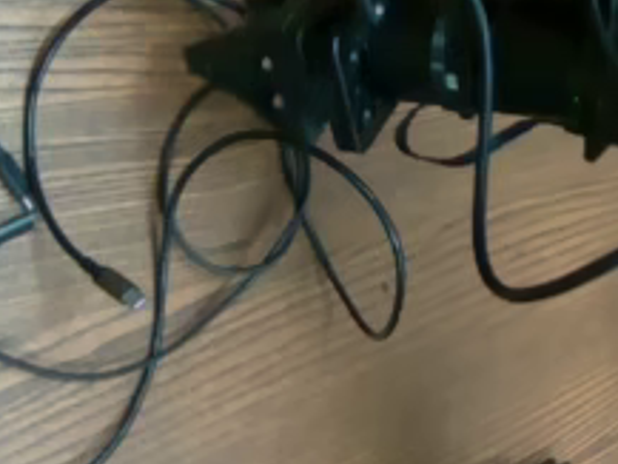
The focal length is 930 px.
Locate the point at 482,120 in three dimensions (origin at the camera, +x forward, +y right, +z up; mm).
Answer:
(398, 76, 48)

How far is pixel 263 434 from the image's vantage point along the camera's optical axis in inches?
22.29

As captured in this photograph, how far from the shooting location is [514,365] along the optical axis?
0.69 m

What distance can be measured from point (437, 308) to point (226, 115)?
0.681 ft

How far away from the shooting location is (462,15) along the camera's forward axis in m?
0.39

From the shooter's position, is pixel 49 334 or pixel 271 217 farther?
pixel 271 217

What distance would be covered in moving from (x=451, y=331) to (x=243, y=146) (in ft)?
0.68

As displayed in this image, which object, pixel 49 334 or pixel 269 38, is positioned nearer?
pixel 269 38

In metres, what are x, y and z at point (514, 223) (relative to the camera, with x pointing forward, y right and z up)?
(0.686, 0.155, 0.006)

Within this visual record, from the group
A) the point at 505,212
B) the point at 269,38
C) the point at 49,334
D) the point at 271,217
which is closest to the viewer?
the point at 269,38

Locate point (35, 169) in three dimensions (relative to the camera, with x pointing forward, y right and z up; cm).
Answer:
(48.4, -13.9, 3.2)

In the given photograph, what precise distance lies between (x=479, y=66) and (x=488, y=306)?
31.2 cm

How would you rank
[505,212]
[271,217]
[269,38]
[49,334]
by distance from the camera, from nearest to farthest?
[269,38], [49,334], [271,217], [505,212]

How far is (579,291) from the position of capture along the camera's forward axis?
2.394ft

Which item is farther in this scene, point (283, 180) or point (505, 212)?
point (505, 212)

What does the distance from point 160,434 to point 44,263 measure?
117mm

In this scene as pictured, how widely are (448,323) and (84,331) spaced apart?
26.3cm

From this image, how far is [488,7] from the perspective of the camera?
39.0 cm

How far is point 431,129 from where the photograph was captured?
638 millimetres

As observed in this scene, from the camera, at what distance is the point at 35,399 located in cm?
48.8

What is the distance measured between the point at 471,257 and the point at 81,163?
292 millimetres

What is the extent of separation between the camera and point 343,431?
600 mm

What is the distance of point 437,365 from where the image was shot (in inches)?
25.37
